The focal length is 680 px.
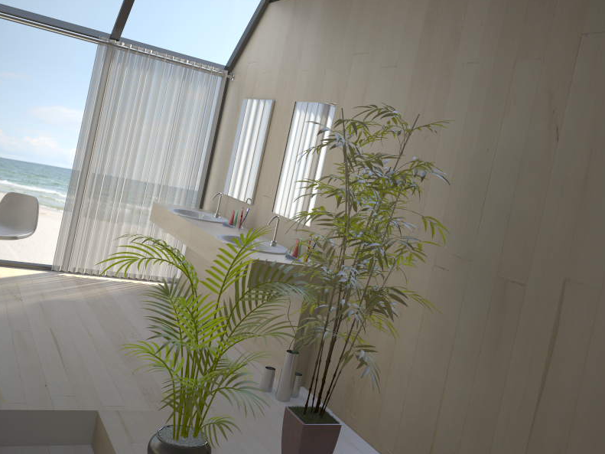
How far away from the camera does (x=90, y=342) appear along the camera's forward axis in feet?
14.6

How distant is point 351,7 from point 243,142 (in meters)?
1.74

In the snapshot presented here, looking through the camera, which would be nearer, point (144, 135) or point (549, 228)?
point (549, 228)

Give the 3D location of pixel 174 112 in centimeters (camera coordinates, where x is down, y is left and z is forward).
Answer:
(-106, 117, 622)

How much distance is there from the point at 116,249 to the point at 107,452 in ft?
10.7

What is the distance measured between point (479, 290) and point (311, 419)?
0.97 meters

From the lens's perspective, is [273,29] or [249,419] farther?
[273,29]

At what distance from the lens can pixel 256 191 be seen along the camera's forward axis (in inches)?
218

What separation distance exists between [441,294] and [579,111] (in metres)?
1.12

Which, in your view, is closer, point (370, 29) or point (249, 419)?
point (249, 419)

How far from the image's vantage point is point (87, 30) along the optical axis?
5.90 meters

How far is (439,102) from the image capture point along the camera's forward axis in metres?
3.57

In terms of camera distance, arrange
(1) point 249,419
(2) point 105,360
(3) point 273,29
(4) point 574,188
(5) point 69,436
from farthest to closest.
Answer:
(3) point 273,29
(2) point 105,360
(1) point 249,419
(5) point 69,436
(4) point 574,188

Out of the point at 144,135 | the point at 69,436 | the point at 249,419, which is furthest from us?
the point at 144,135

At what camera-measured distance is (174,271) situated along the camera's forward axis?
6.53 m

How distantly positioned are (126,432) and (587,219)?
227 cm

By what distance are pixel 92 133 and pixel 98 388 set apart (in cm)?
290

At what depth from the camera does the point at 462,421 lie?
10.2 feet

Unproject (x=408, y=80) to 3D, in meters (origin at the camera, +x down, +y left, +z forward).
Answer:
(-0.85, -0.61, 3.85)

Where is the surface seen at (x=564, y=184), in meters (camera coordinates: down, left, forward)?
(-0.17, -1.08, 2.76)

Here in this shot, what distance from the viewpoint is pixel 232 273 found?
2.77 meters

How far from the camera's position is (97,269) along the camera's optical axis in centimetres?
620

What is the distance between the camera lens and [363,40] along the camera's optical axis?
4.36 m
